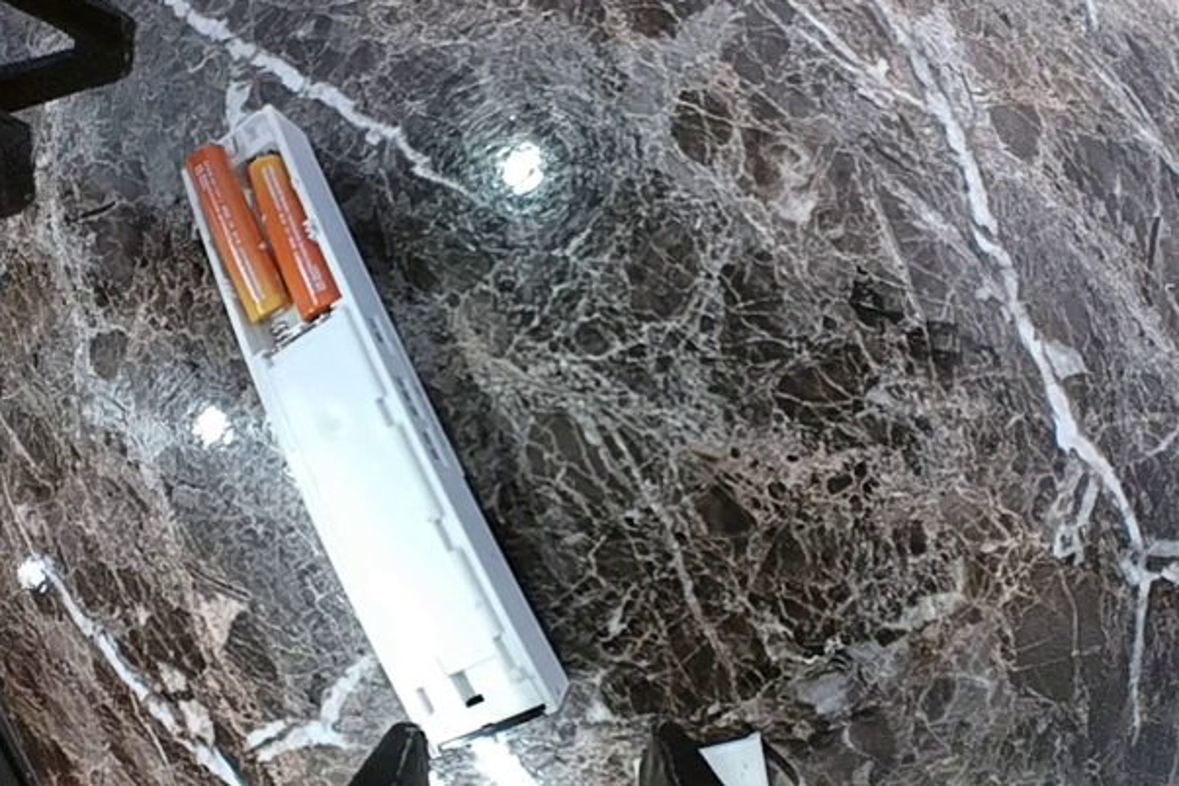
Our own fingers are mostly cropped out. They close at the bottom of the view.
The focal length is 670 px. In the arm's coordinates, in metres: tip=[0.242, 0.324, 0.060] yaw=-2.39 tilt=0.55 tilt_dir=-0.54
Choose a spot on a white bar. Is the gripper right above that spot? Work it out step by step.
White bar: pixel (464, 652)
Going straight down, the gripper lands at: (565, 690)
Error right in the image ≈ -0.018 m
Error up in the image ≈ 0.009 m
Image right, in the arm's axes = (cos(yaw), sin(yaw)) = (cos(-2.39), sin(-2.39)) = (-0.731, -0.683)
Image up, in the arm's axes = (-sin(yaw), cos(yaw)) = (0.683, -0.731)
Move = error right * image right + error up * image up = -0.018 * (-0.731, -0.683) + 0.009 * (0.683, -0.731) = (0.019, 0.006) m
Target = tip + move = (0.242, 0.324) + (0.019, 0.006) = (0.261, 0.330) m
Distance to move = sqrt(0.019^2 + 0.006^2) = 0.01992 m
Lined up (within 0.02 m)? 0.01992 < 0.02, so yes
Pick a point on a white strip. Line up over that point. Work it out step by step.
White strip: pixel (212, 30)
Going straight down, the gripper lands at: (565, 690)
Error right in the image ≈ -0.113 m
Error up in the image ≈ 0.181 m
Image right, in the arm's axes = (cos(yaw), sin(yaw)) = (cos(-2.39), sin(-2.39)) = (-0.731, -0.683)
Image up, in the arm's axes = (-sin(yaw), cos(yaw)) = (0.683, -0.731)
Move = error right * image right + error up * image up = -0.113 * (-0.731, -0.683) + 0.181 * (0.683, -0.731) = (0.206, -0.055) m
Target = tip + move = (0.242, 0.324) + (0.206, -0.055) = (0.448, 0.269) m
Distance to move = sqrt(0.206^2 + (-0.055)^2) = 0.213 m
Lined up to begin with (within 0.02 m)? 0.213 >= 0.02, so no
